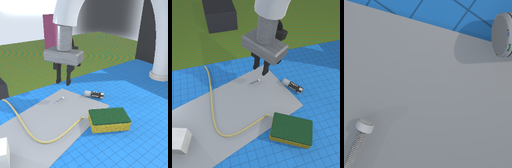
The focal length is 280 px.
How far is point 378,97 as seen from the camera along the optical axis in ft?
0.51

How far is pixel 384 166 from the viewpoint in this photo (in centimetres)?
16.5

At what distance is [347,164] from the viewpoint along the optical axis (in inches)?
6.06

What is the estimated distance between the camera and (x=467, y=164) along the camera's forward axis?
17.2 cm

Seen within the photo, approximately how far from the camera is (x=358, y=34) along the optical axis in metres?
0.14

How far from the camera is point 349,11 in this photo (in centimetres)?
14.0
